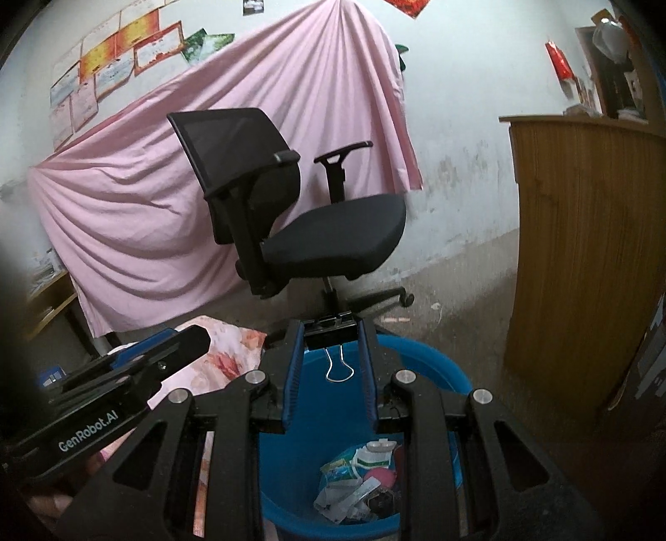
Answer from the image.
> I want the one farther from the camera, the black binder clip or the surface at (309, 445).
surface at (309, 445)
